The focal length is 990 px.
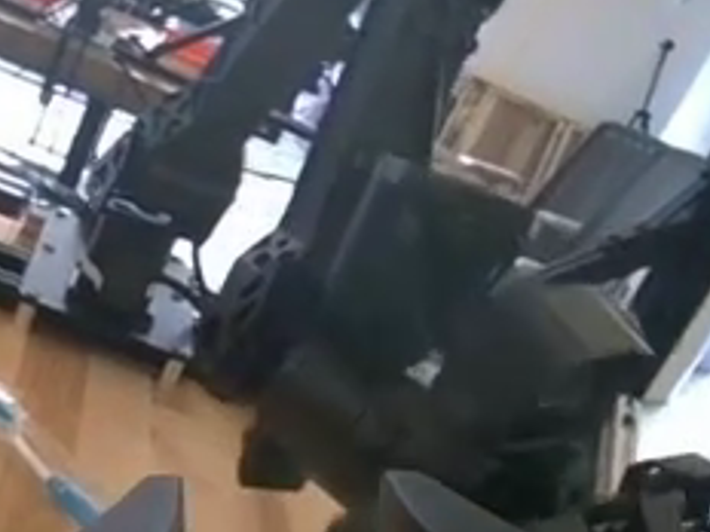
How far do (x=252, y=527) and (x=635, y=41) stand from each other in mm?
4502

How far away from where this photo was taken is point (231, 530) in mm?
527

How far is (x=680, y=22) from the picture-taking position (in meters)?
4.67

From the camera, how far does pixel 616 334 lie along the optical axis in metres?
0.34

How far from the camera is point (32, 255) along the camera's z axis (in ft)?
2.26

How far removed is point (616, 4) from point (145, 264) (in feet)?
14.29

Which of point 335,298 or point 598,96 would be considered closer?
point 335,298

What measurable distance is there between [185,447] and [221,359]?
185 mm

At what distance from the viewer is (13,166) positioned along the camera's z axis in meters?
2.95

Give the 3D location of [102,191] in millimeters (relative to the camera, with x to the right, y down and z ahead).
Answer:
(-168, -50, 645)

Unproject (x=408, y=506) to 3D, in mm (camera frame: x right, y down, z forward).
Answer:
(5, 24, 98)

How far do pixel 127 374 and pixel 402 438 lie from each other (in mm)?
339

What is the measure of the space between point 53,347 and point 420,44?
331 mm

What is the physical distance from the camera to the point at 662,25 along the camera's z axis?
184.34 inches

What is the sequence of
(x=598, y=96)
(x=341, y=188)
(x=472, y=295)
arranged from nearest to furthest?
(x=472, y=295)
(x=341, y=188)
(x=598, y=96)

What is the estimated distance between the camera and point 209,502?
21.40 inches

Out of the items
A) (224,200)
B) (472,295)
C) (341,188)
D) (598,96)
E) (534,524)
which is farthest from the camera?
(598,96)

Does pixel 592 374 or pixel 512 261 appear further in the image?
pixel 512 261

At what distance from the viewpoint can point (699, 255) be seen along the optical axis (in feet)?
2.36

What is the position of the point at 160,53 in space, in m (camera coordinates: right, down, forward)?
(-0.373, -0.403, 1.876)

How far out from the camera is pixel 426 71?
0.43 m

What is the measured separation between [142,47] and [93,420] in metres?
1.51
